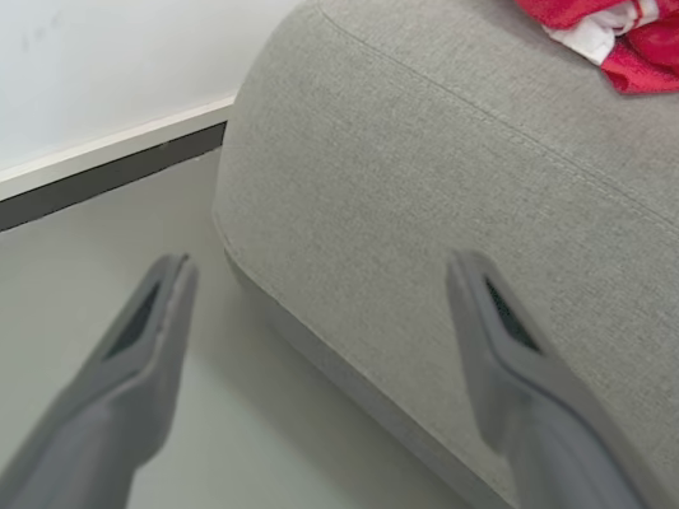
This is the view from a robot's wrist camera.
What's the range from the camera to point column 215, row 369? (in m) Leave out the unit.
0.574
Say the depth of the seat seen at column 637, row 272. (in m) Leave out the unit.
0.330
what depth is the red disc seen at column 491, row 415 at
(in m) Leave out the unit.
not found
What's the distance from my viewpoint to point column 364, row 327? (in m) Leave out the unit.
0.451
